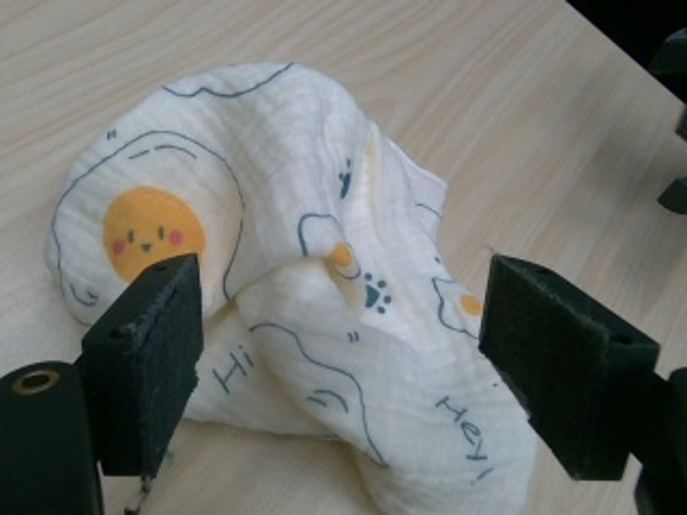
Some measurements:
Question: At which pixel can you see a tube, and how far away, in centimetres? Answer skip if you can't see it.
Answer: skip

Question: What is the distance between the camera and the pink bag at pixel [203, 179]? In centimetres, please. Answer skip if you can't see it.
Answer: skip

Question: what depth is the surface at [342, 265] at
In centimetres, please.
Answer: 13.9

